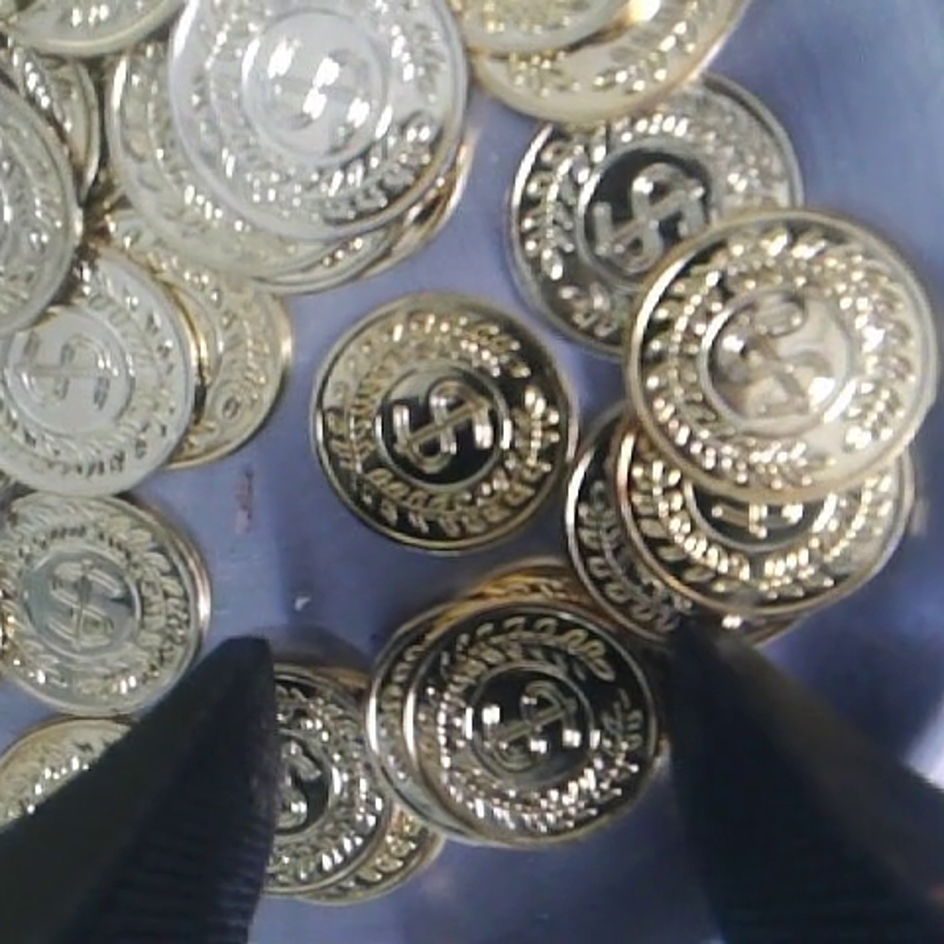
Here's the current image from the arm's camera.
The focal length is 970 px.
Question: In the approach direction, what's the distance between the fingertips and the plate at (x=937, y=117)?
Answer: 1.1 centimeters.

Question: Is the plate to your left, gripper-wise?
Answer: No.

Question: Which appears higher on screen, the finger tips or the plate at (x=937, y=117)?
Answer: The plate at (x=937, y=117).

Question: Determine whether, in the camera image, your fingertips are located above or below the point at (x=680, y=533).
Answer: Below.

